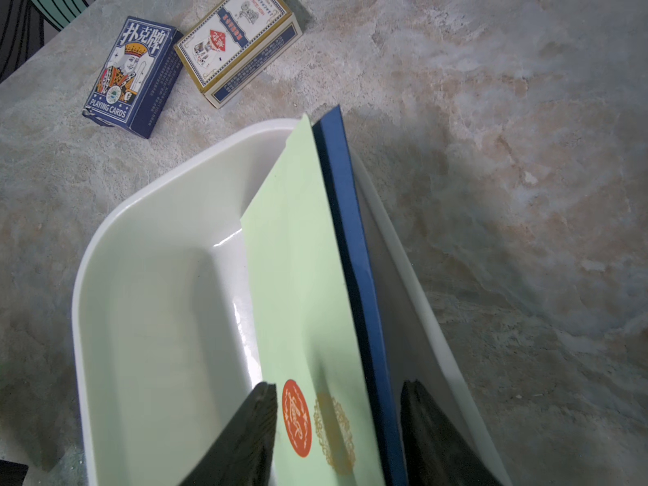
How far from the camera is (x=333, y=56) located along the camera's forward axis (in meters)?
0.198

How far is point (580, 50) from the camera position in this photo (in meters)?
0.151

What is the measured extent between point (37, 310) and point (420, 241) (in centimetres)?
31.5

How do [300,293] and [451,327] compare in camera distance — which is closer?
[300,293]

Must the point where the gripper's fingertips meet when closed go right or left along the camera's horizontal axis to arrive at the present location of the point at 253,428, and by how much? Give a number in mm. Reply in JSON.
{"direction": "left", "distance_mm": 23}

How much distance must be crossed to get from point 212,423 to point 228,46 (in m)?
0.249

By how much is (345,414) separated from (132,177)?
245 mm

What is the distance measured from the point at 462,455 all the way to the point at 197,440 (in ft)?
0.568

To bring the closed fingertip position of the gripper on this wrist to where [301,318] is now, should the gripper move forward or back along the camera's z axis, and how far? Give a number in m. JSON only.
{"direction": "forward", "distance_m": 0.024}

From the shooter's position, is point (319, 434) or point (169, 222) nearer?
point (319, 434)

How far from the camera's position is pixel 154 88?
0.753 ft

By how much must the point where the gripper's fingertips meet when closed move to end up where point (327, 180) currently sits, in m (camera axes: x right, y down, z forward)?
(-0.002, -0.071, 0.003)

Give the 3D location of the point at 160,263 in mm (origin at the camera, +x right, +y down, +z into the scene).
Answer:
(-108, 12, 186)

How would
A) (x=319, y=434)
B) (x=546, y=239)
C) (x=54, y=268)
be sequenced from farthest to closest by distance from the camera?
1. (x=54, y=268)
2. (x=546, y=239)
3. (x=319, y=434)

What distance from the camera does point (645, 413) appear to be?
0.402 feet

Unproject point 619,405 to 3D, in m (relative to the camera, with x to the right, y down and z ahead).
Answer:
(0.142, 0.073, 0.125)

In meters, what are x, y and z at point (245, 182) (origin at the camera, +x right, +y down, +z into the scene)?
(-0.046, -0.034, 0.164)

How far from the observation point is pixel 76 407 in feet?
0.699

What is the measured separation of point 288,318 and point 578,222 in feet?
0.521

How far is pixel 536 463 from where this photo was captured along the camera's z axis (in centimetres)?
13.2

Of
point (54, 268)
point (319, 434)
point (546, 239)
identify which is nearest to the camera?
point (319, 434)

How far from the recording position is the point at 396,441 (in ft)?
0.252

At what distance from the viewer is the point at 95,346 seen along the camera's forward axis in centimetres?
14.5

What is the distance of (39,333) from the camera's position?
234 millimetres

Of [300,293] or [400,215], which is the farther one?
[400,215]

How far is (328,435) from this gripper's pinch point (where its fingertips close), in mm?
22

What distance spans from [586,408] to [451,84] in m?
0.181
